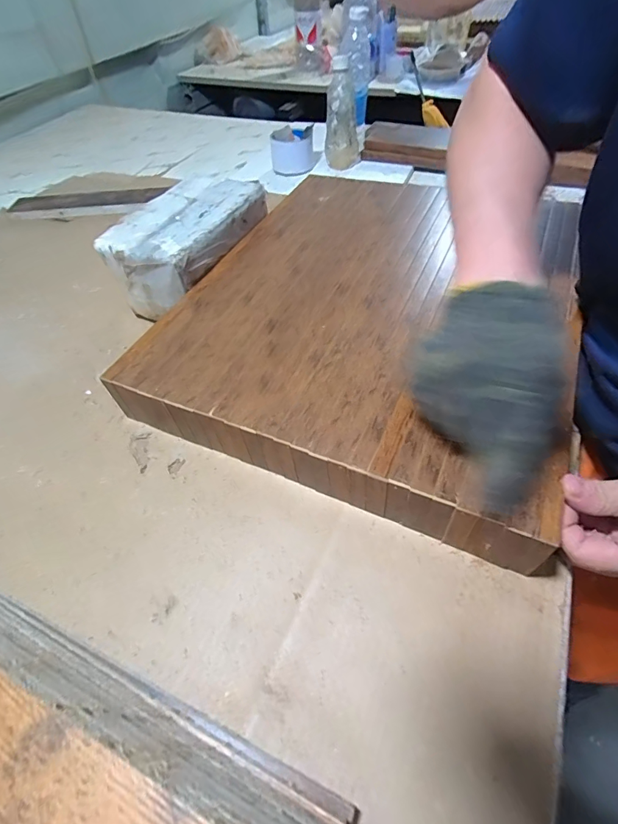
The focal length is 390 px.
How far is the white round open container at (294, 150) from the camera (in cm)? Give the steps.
Edges: (288, 125), (288, 176)
Actual span ≈ 10.2 cm
Span in the image = 176 − 125 = 51 px
Distance = focal length × actual span / span in the image = 390 × 10.2 / 51 = 78.0 cm
